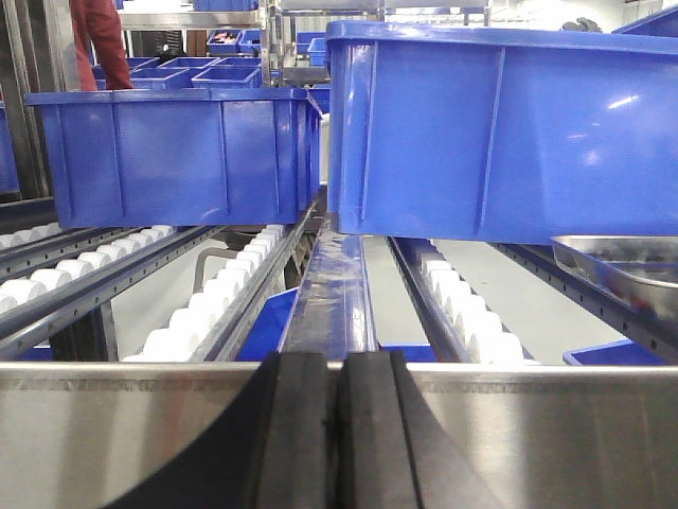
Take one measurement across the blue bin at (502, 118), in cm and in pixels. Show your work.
Actual size ≈ 17.4 cm
Edge pixels: (497, 241), (507, 30)
Size in pixels = √((507 − 497)² + (241 − 30)²) = 211 px
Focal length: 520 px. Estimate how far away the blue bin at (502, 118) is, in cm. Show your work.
Distance from the camera = focal length × actual size ÷ size in pixels = 520 × 17.4 ÷ 211 = 42.9 cm
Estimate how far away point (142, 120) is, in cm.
65.3
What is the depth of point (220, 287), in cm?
40.5
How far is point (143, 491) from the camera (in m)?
0.066
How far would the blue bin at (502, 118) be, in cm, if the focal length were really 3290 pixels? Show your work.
Distance from the camera = focal length × actual size ÷ size in pixels = 3290 × 17.4 ÷ 211 = 271.3 cm
